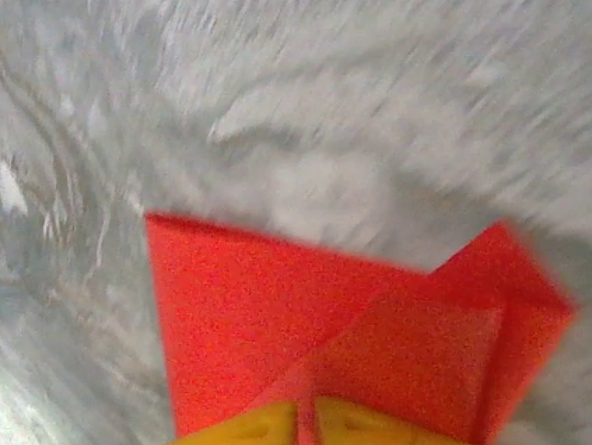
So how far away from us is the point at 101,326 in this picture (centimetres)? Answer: 15.2 centimetres.
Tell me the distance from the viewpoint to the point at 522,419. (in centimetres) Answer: 6.9 centimetres.
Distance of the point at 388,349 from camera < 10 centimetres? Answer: Yep.
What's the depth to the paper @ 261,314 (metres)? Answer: 0.101 metres.
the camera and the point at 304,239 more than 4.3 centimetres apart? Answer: Yep.
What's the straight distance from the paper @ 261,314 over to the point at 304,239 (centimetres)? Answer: 2.0 centimetres.
